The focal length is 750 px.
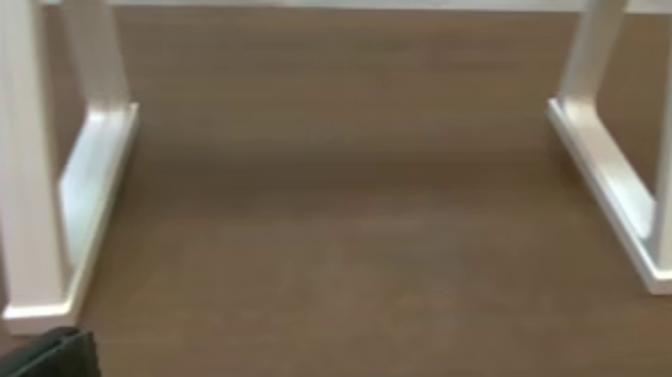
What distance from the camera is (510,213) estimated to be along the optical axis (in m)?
0.410

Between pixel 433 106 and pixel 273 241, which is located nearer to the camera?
pixel 273 241

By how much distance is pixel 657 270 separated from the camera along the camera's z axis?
35.1cm

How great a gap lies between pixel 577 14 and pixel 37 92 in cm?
47.6

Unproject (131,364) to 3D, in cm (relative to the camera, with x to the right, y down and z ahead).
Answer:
(-8.2, 7.1, 33.3)

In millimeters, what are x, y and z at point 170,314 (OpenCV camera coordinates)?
(-71, 54, 354)

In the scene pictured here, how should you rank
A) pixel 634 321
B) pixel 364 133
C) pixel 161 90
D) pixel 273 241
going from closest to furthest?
pixel 634 321 < pixel 273 241 < pixel 364 133 < pixel 161 90

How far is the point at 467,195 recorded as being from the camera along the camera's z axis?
16.66 inches

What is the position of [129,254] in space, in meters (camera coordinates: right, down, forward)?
(-0.098, 0.031, 0.386)

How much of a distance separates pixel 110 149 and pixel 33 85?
128 millimetres

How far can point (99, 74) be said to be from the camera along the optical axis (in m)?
0.437

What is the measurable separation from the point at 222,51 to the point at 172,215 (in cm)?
18.9

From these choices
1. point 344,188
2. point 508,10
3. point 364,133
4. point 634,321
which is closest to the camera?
point 634,321

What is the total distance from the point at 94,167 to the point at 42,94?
0.113 meters

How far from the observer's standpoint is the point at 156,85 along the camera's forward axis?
51.9 cm

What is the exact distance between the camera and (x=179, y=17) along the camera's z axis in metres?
0.607

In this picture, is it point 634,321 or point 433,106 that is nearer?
point 634,321

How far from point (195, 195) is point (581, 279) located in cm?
21.0

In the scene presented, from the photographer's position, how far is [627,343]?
13.12 inches

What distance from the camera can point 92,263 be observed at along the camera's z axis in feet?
1.228

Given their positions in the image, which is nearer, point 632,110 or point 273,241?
point 273,241

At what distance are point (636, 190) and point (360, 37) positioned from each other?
26.6 cm

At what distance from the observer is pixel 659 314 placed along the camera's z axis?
34.6 centimetres
